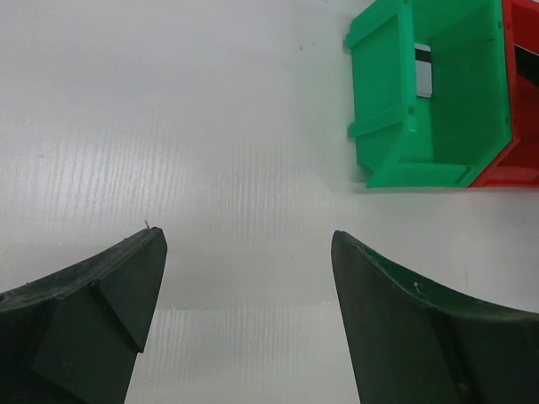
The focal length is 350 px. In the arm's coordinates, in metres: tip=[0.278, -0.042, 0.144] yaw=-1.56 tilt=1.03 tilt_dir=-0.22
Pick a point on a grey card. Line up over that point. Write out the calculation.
Grey card: pixel (422, 68)
Spot straight below the gripper: (191, 231)
Offset right in the image ≈ 0.238 m
Offset up in the image ≈ 0.174 m
Image right, in the arm's axes = (cos(yaw), sin(yaw)) = (cos(-1.56), sin(-1.56)) = (0.011, -1.000)
Image up, in the arm's axes = (-sin(yaw), cos(yaw)) = (1.000, 0.011)
Move = offset right * image right + offset up * image up = 0.238 * (0.011, -1.000) + 0.174 * (1.000, 0.011) = (0.177, -0.236) m
New position = tip + move = (0.278, -0.042) + (0.177, -0.236) = (0.455, -0.278) m
Length of the move = sqrt(0.177^2 + (-0.236)^2) = 0.295 m
Lined up before moving (within 0.02 m)? 0.295 >= 0.02, so no
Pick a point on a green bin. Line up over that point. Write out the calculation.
Green bin: pixel (432, 149)
Spot straight below the gripper: (191, 231)
Offset right in the image ≈ 0.251 m
Offset up in the image ≈ 0.089 m
Image right, in the arm's axes = (cos(yaw), sin(yaw)) = (cos(-1.56), sin(-1.56)) = (0.011, -1.000)
Image up, in the arm's axes = (-sin(yaw), cos(yaw)) = (1.000, 0.011)
Move = offset right * image right + offset up * image up = 0.251 * (0.011, -1.000) + 0.089 * (1.000, 0.011) = (0.092, -0.250) m
New position = tip + move = (0.278, -0.042) + (0.092, -0.250) = (0.370, -0.292) m
Length of the move = sqrt(0.092^2 + (-0.250)^2) = 0.266 m
Lined up before moving (within 0.02 m)? 0.266 >= 0.02, so no
